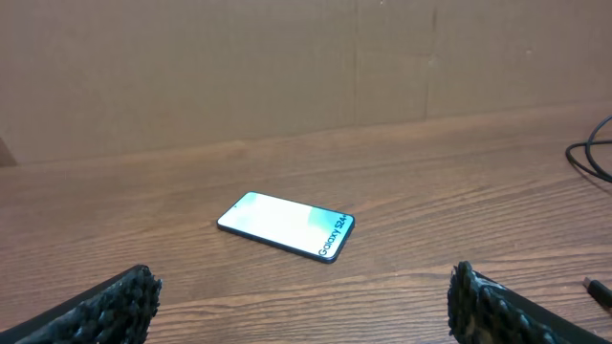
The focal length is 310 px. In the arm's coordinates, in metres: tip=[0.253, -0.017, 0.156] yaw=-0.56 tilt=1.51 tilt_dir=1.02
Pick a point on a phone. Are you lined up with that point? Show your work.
Phone: pixel (307, 229)
Spot straight below the gripper: below the image
Gap right in the image ≈ -0.010 m
Gap up in the image ≈ 0.211 m
Image right, in the arm's axes = (cos(yaw), sin(yaw)) = (cos(-0.56), sin(-0.56)) = (0.847, -0.531)
Image up, in the arm's axes = (-sin(yaw), cos(yaw)) = (0.531, 0.847)
Move = gap right · image right + gap up · image up = -0.010 · (0.847, -0.531) + 0.211 · (0.531, 0.847) = (0.104, 0.184) m
New position = tip + move = (0.253, -0.017) + (0.104, 0.184) = (0.357, 0.167) m
Distance to move = √(0.104² + 0.184²) = 0.211 m
Lined up (within 0.02 m)? 0.211 ≥ 0.02, so no
